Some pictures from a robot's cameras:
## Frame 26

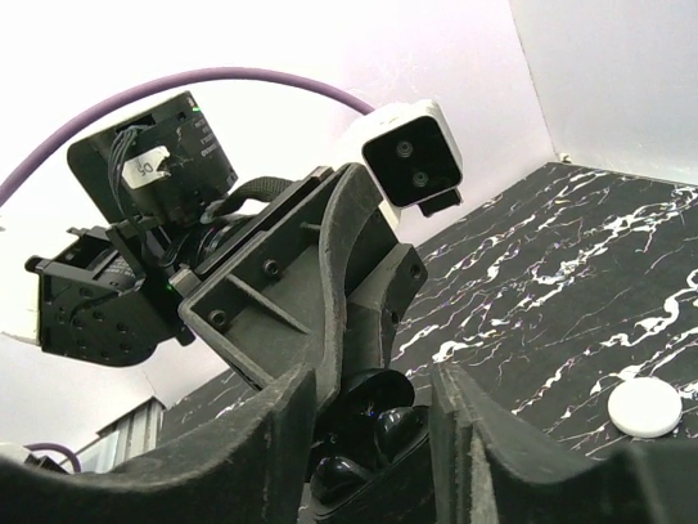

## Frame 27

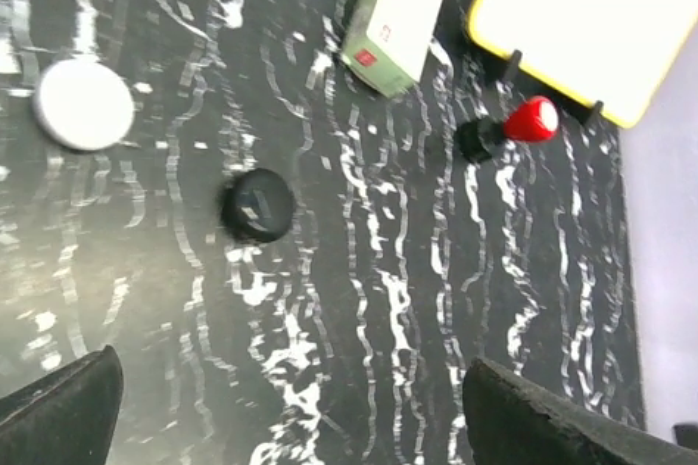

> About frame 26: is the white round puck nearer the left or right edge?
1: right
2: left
1
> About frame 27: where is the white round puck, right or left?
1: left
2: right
1
